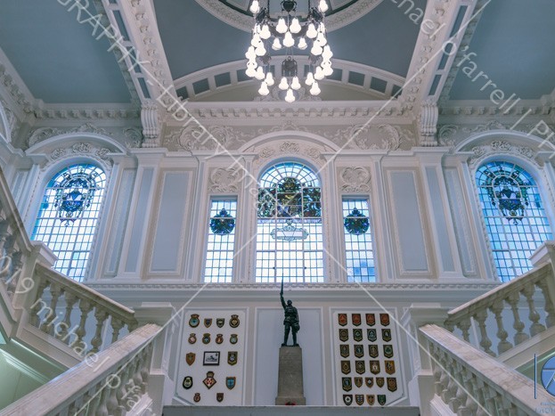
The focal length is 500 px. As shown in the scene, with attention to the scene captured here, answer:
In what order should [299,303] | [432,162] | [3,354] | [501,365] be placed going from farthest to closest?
1. [432,162]
2. [299,303]
3. [3,354]
4. [501,365]

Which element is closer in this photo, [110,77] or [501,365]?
[501,365]

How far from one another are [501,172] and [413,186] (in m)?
1.93

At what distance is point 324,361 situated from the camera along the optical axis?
774 cm

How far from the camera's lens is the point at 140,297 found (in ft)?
27.6

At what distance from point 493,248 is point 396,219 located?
1805 millimetres

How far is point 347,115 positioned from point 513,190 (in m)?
3.63

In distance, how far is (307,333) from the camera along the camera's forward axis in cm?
800

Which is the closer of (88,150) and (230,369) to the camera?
(230,369)

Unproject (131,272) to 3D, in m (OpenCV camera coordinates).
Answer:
(-2.54, 1.11, 8.72)

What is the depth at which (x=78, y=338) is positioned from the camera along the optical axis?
4.81 meters

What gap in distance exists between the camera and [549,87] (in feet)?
33.3

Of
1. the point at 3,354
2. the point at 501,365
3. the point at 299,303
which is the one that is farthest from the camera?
the point at 299,303

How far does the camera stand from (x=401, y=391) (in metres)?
7.41

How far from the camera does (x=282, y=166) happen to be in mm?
10390

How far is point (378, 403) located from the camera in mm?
7303

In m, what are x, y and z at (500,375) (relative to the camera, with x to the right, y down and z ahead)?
(1.25, 0.94, 2.80)

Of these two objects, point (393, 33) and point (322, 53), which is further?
point (393, 33)

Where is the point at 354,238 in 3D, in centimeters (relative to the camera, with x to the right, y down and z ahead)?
(142, 56, 927)

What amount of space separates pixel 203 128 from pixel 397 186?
13.8ft

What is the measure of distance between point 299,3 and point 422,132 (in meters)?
3.64

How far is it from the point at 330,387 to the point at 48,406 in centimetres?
563

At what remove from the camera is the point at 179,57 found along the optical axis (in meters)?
10.5
